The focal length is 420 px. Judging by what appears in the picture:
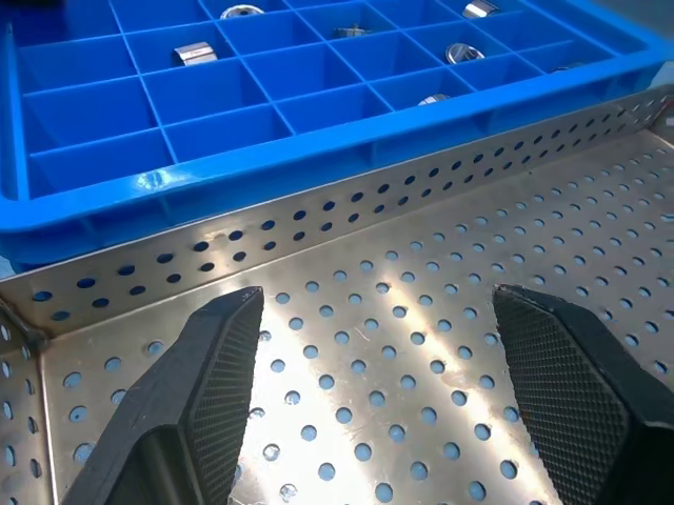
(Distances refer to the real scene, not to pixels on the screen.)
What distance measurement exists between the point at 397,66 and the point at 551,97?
0.11m

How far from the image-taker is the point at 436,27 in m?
0.31

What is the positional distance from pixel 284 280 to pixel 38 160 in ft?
0.45

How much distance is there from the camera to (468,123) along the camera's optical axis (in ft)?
0.81

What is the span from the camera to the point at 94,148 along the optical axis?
215mm

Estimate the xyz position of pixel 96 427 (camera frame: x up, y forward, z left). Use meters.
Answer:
(-0.075, 0.176, 0.100)

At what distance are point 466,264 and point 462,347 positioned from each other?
5.3 centimetres

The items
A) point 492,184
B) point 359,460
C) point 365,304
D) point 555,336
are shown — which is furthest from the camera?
point 492,184

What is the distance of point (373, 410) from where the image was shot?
7.31 inches

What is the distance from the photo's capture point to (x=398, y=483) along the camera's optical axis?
0.549ft

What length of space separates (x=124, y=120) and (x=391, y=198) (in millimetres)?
174

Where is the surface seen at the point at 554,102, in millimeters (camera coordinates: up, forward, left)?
(98, 270, -147)

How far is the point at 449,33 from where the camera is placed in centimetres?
32.2

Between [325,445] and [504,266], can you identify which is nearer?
[325,445]

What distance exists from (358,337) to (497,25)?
0.29 m

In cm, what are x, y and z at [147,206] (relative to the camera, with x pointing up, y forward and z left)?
(2.0, 18.5, 8.1)

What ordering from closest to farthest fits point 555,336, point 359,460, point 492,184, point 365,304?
point 555,336, point 359,460, point 365,304, point 492,184

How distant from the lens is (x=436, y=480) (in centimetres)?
16.8

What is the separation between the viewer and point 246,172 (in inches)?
7.41

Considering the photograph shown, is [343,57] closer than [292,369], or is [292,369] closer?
[292,369]

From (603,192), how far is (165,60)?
316 millimetres

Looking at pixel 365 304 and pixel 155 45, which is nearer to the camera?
pixel 365 304

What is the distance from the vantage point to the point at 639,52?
283mm
